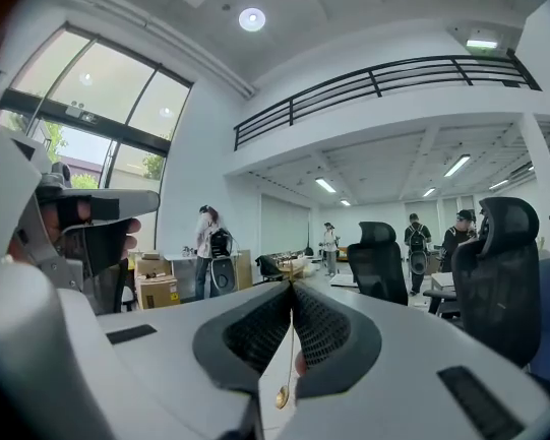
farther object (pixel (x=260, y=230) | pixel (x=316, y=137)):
Pixel (x=260, y=230)
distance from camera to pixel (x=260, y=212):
4.0 meters
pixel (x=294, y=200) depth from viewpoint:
5.3 meters
